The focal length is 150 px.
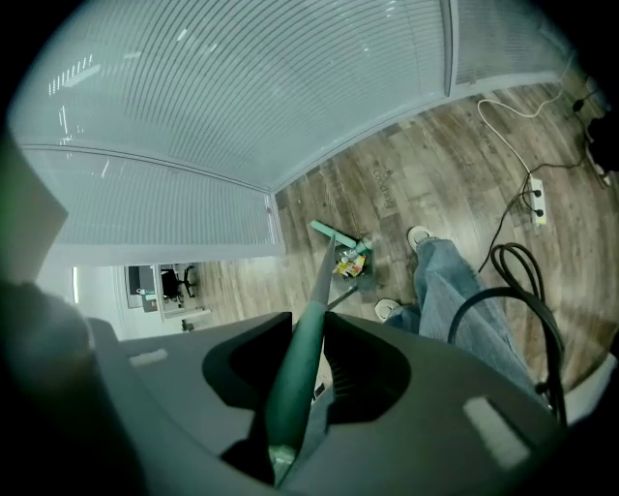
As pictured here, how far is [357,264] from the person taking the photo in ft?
2.23

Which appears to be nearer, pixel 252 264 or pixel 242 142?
pixel 242 142

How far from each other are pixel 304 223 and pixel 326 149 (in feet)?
1.51

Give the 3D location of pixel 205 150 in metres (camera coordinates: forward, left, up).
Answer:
(0.536, 0.499, 0.439)

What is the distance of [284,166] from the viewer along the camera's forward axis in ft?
2.75

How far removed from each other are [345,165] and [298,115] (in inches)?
14.09

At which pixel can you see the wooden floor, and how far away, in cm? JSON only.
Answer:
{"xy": [435, 164], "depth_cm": 49.0}

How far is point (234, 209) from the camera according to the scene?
770 mm

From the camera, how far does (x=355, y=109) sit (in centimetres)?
52.7

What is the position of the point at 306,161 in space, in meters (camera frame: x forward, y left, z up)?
(0.833, 0.026, 0.504)

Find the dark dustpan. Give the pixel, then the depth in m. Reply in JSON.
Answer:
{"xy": [361, 279], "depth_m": 0.693}

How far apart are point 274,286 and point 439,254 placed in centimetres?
100.0

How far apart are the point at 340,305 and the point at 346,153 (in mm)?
848

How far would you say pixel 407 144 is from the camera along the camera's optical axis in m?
0.56

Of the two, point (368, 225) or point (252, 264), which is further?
point (252, 264)

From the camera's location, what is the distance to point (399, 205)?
594mm

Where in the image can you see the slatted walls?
[242,97]

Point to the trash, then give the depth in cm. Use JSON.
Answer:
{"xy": [345, 265], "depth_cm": 71.0}

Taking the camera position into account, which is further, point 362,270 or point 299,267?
point 299,267

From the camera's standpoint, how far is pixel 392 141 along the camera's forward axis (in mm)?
597

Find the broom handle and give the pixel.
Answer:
[298,374]

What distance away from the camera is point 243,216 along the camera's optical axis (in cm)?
81.1

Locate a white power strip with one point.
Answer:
(537, 202)
